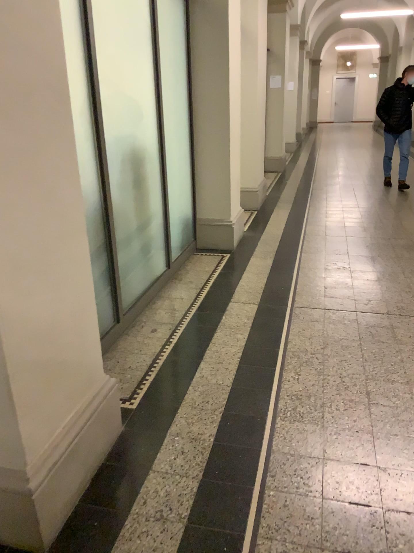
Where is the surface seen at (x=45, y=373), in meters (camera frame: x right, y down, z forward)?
(-0.51, 0.33, 1.46)

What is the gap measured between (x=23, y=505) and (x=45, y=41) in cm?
140

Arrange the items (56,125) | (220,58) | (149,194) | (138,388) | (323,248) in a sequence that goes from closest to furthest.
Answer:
1. (56,125)
2. (138,388)
3. (149,194)
4. (220,58)
5. (323,248)

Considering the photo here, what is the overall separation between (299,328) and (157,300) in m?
1.04

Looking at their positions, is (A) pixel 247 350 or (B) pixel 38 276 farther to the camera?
(A) pixel 247 350

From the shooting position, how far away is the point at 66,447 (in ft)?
5.11

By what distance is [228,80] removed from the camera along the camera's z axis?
13.0 feet

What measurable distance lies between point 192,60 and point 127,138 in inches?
63.9

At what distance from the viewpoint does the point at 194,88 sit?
13.3ft

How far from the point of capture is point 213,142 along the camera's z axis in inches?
163

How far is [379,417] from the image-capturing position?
79.4 inches

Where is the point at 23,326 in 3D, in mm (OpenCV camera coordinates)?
(-531, 162, 1337)

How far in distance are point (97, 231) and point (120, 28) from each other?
1.17 metres

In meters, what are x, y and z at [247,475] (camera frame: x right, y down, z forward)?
(0.16, 0.77, 1.73)

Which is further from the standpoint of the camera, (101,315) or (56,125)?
(101,315)

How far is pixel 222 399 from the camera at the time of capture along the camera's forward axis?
2182 millimetres

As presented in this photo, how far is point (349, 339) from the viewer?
2693 millimetres

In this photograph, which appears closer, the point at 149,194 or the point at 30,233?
the point at 30,233

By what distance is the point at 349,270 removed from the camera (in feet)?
12.4

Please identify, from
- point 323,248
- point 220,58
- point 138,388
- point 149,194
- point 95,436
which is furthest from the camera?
point 323,248

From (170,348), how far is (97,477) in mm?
993

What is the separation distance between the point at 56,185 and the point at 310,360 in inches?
65.0

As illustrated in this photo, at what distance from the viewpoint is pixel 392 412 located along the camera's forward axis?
2.04 m
